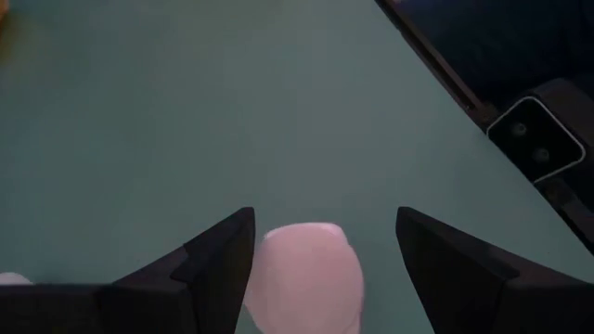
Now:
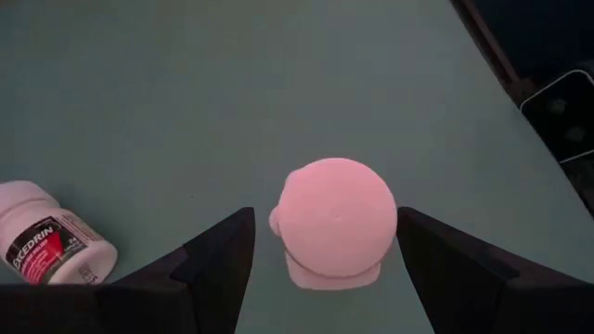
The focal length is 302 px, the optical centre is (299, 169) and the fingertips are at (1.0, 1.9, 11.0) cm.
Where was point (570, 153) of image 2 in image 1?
[541, 173]
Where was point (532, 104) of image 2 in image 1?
[496, 128]
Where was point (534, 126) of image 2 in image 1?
[502, 149]
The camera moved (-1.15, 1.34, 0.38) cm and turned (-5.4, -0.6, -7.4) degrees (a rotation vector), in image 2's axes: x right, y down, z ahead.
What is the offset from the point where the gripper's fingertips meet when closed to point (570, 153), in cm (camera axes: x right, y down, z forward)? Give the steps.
Match in image 1: (541, 173)
Lens distortion: small
Without the rotation = (541, 173) rotated by (5.4, 0.6, 7.4) degrees = (545, 176)
Shift in x = 545 - 570 = -25 px
Pixels from centre = 545 - 299 = 246 px
Depth = (focal length * move right - pixels from centre * move ahead) / shift = (302 * (-1.15) - 246 * 0.38) / (-25) = (-347.3 - 93.48) / (-25) = -440.78 / (-25) = 17.6 cm
Right of the camera ~ 16.0 cm
Down from the camera ~ -1.0 cm
From the fingertips = (right, down, depth) - fingertips = (16.0, -1.0, 17.6) - (1.0, 1.9, 11.0) = (15.0, -2.9, 6.6) cm
Would the fingertips close on that exact spot? no
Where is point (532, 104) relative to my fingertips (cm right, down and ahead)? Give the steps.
Match in image 1: (496, 128)
Lens distortion: small
Without the rotation = (496, 128) rotated by (5.4, 0.6, 7.4) degrees = (509, 125)
Shift in x = 509 - 532 = -23 px
Pixels from centre = 509 - 299 = 210 px
Depth = (focal length * move right - pixels from centre * move ahead) / shift = (302 * (-1.15) - 210 * 0.38) / (-23) = (-347.3 - 79.8) / (-23) = -427.1 / (-23) = 18.6 cm
Right of the camera ~ 14.6 cm
Down from the camera ~ -4.1 cm
From the fingertips = (right, down, depth) - fingertips = (14.6, -4.1, 18.6) - (1.0, 1.9, 11.0) = (13.6, -6.0, 7.6) cm
Would the fingertips close on that exact spot? no
